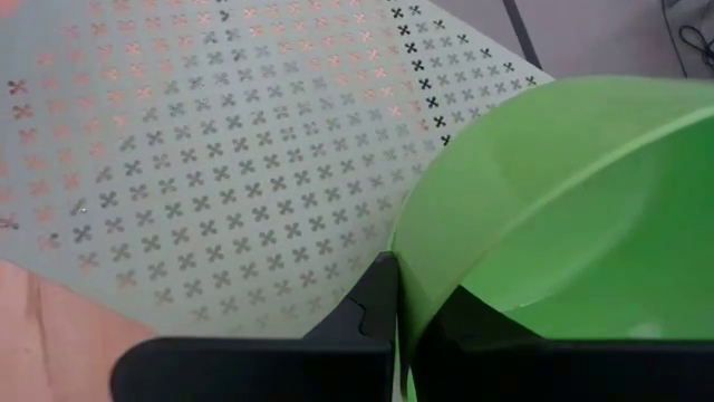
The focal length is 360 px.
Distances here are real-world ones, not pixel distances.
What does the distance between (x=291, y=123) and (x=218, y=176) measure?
0.126 ft

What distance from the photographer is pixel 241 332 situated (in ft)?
0.429

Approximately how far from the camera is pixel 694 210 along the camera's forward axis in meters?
0.119

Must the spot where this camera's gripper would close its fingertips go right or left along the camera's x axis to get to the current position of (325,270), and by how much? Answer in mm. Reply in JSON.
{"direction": "left", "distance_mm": 24}

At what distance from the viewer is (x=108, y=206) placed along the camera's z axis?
13.2cm

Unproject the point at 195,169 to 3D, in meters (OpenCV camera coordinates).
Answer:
(-0.065, -0.014, 0.142)

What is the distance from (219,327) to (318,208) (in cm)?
5.8

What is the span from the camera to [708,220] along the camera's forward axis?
0.117 meters

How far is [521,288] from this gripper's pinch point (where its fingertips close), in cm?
6.2

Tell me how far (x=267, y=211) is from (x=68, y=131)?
0.081m

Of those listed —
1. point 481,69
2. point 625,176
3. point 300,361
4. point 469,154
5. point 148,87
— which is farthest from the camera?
point 481,69

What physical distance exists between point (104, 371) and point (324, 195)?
371mm

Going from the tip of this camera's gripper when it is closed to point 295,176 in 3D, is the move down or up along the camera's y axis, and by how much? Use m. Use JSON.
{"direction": "up", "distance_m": 0.030}

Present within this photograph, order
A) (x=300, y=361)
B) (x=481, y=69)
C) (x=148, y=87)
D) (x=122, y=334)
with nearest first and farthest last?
(x=300, y=361)
(x=148, y=87)
(x=481, y=69)
(x=122, y=334)

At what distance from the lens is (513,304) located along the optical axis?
0.458ft

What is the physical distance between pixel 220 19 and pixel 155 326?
131mm

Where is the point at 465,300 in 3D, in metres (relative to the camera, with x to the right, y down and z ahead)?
(0.022, 0.019, 0.072)

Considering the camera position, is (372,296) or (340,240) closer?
(372,296)

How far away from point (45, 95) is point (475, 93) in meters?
0.186

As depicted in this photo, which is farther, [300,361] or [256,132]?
[256,132]

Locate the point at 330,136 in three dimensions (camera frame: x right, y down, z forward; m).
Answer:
(-0.012, -0.030, 0.158)

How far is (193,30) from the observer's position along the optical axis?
6.12 inches

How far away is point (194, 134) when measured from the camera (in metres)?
0.145

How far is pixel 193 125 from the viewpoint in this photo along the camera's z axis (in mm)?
146

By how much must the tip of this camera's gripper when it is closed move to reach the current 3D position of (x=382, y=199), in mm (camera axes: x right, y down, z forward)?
(0, -21, 46)

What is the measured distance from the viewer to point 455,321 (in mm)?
64

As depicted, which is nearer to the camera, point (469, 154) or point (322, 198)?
point (469, 154)
